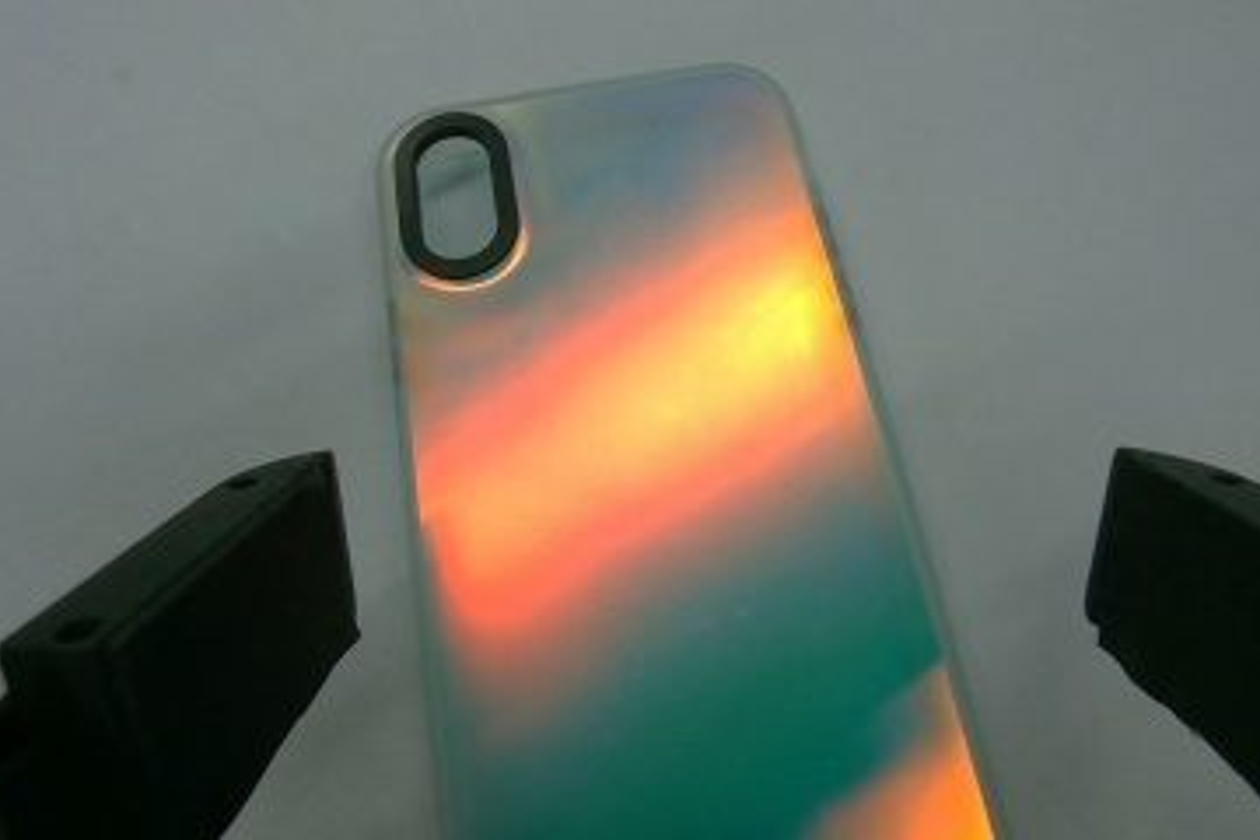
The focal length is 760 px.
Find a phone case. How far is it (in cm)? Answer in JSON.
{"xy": [670, 491], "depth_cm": 12.5}
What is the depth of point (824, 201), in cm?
14.6
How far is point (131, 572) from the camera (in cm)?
6.4
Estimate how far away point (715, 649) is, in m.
0.12
